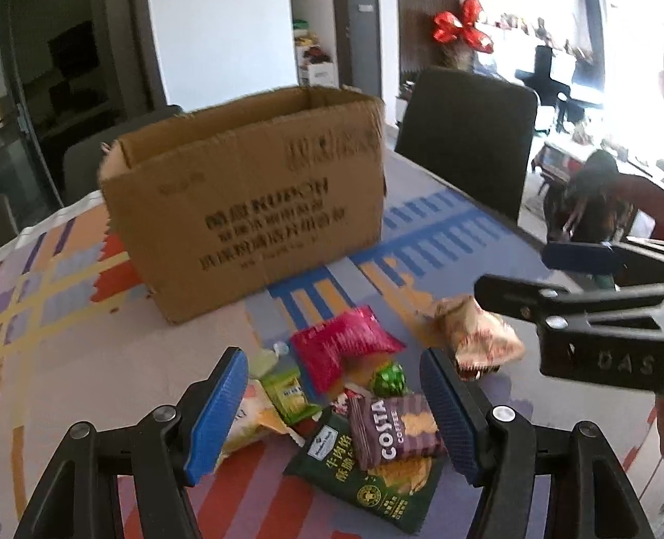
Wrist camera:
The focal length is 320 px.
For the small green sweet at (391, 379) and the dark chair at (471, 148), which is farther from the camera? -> dark chair
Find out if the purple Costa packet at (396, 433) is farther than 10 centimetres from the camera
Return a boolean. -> true
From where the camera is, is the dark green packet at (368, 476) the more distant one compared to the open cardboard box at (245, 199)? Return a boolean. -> false
